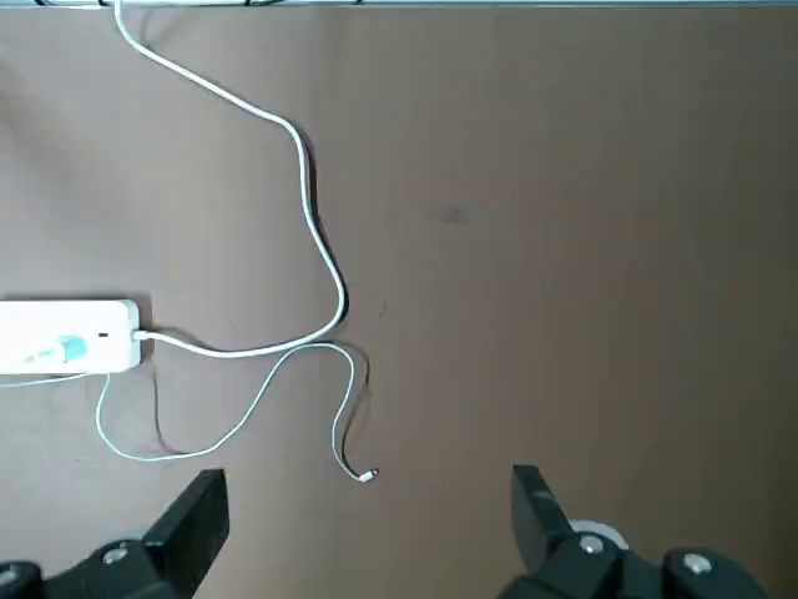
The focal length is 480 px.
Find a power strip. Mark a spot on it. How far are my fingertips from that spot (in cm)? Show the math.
Where the fingertips would meet: pixel (374, 470), depth ≈ 15.6 cm
Power strip: pixel (70, 336), depth ≈ 57.9 cm
Ahead = object depth - fingertip depth = 57.9 - 15.6 = 42.3 cm
Right of the fingertips ≈ -39.0 cm
Down from the fingertips ≈ -1.3 cm
Total distance = √(ahead² + right² + down²) = √(42.3² + (-39.0)² + (-1.3)²) = 57.5 cm
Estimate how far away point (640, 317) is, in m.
0.634
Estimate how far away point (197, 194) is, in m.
0.602
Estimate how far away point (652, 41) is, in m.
0.610
